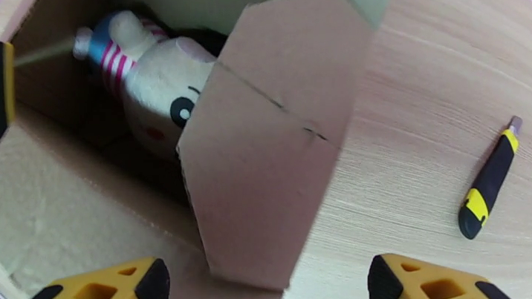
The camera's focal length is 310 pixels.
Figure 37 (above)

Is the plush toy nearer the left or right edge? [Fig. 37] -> Left
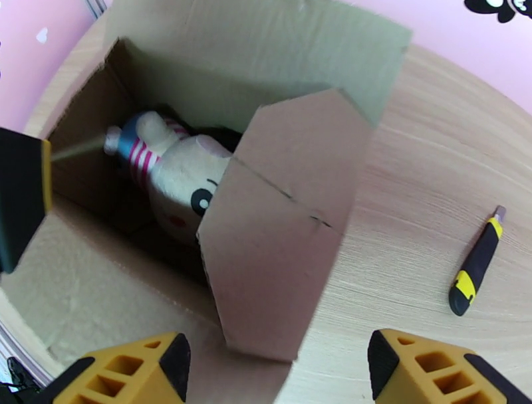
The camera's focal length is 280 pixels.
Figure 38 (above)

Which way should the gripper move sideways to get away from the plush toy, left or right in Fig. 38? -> Right
